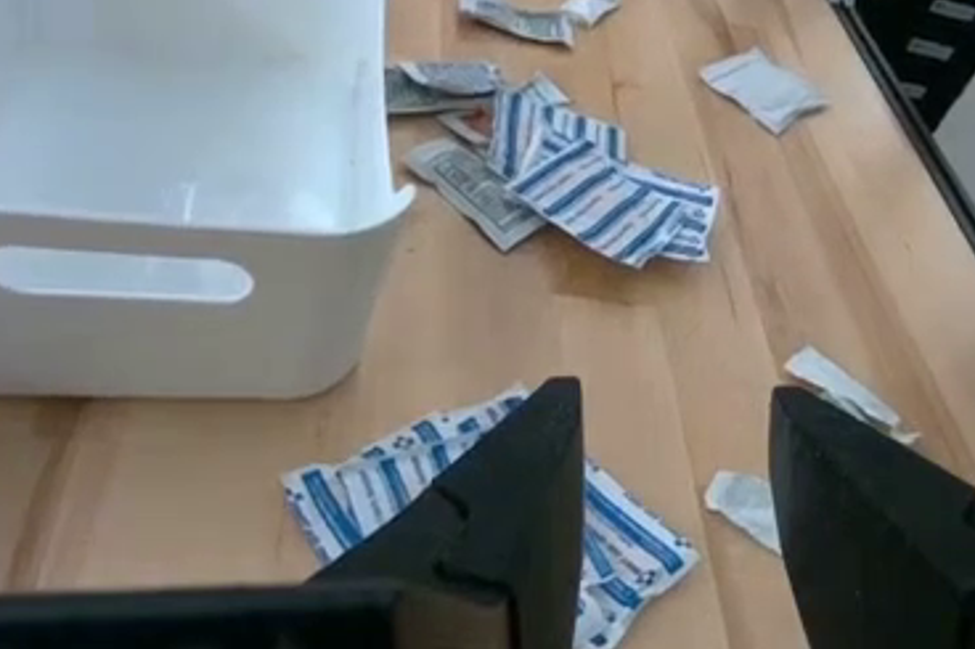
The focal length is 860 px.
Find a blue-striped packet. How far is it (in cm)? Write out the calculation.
Position in the image: (581, 192)
Opposite edges: (542, 162), (664, 247)
Size in pixels = sqrt((664 - 542)^2 + (247 - 162)^2) = 149 px
Actual size: about 6.3 cm
Distance from the camera = focal length * actual size / size in pixels = 860 * 6.3 / 149 = 36.4 cm
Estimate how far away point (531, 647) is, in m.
0.068
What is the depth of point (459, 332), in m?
0.303
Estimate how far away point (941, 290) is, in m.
0.408
